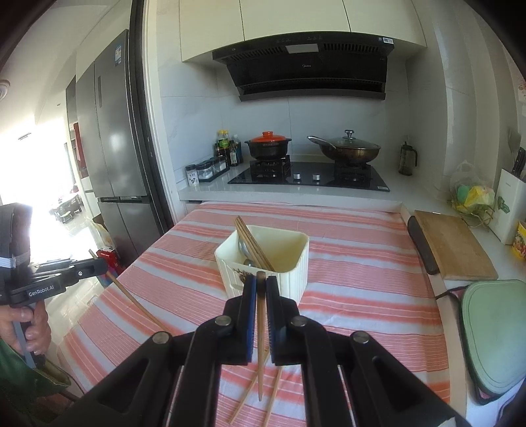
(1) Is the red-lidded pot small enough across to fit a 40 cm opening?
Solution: yep
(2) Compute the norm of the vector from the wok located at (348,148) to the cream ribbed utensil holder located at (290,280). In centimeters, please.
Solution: I'd say 70.0 cm.
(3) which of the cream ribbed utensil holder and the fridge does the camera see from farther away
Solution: The fridge lies farther out.
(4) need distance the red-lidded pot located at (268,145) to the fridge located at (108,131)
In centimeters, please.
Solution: About 97.2 cm.
